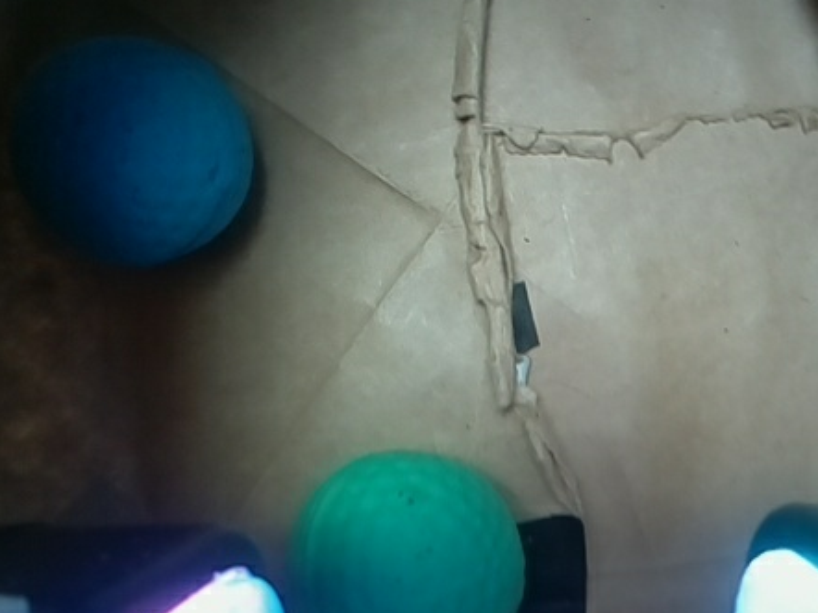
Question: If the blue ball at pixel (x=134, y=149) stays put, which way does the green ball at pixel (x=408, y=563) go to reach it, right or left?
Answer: Left

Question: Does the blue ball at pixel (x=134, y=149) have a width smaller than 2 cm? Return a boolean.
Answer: False

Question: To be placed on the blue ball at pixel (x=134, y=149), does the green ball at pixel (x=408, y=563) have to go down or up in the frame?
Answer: Up

